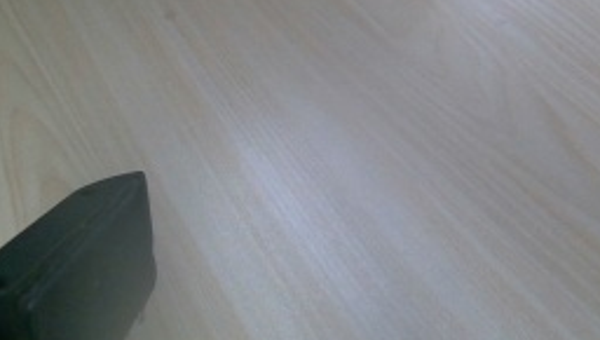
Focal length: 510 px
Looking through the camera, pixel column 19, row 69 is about twenty-four centimetres away.
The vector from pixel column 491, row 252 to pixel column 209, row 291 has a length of ten centimetres.
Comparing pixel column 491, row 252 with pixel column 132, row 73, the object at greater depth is pixel column 132, row 73.
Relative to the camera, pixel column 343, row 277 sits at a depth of seventeen centimetres.
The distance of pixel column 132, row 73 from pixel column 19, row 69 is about five centimetres.
